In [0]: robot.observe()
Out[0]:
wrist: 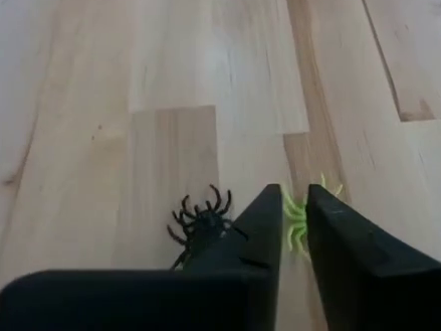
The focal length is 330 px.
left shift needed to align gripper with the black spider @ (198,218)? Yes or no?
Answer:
Yes
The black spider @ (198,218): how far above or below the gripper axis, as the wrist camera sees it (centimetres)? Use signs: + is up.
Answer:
-1.9
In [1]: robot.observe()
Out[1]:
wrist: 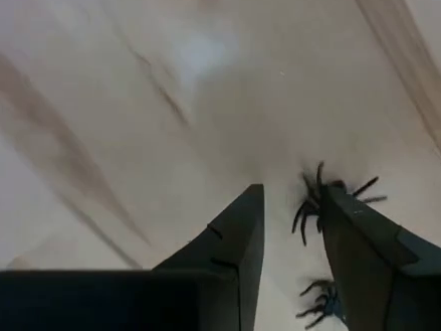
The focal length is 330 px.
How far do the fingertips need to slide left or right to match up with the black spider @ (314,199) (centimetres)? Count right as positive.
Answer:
0.5
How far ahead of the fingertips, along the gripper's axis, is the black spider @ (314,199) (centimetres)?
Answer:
0.8
